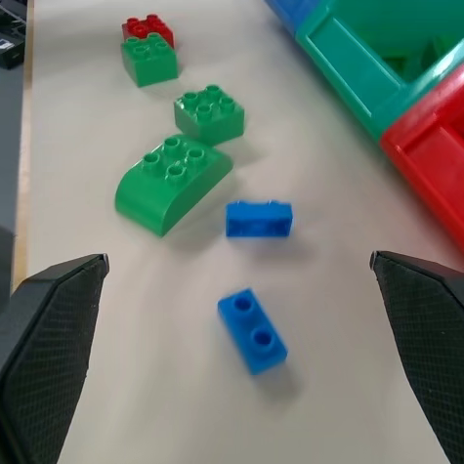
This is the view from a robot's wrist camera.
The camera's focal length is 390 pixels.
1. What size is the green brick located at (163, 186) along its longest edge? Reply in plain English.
0.053 m or so.
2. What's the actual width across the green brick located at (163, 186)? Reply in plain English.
Something like 0.035 m.
